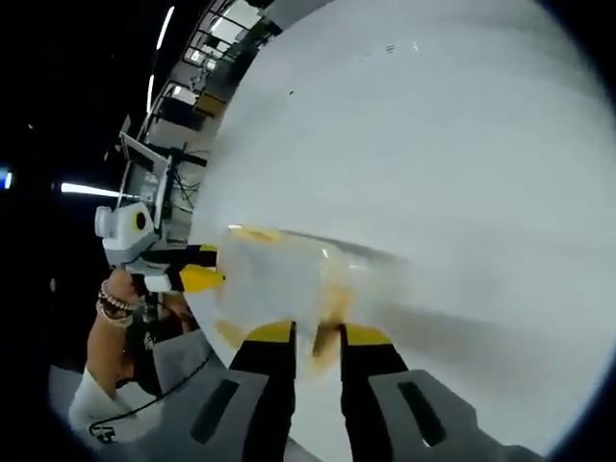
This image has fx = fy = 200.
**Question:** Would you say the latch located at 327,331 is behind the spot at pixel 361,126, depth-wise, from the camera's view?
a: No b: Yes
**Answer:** a

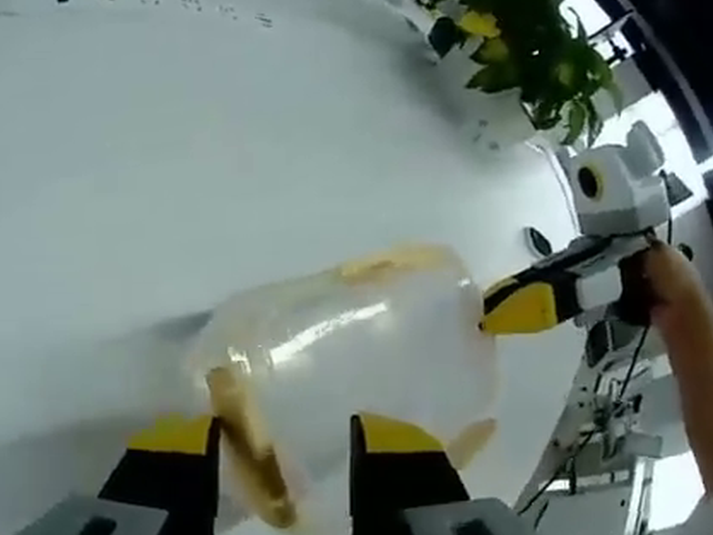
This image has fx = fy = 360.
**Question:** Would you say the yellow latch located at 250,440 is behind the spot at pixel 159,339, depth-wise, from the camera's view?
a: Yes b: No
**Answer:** b

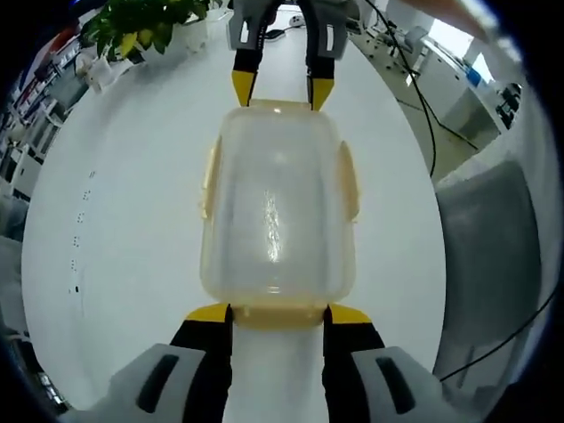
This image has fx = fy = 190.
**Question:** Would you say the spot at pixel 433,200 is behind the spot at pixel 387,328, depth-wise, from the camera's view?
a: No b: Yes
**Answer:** b

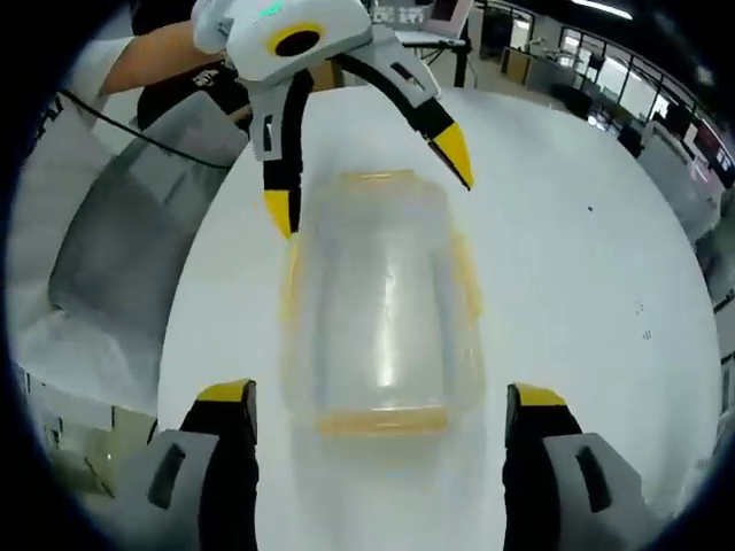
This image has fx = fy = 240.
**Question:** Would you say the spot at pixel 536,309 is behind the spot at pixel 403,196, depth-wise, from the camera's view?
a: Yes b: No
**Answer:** b

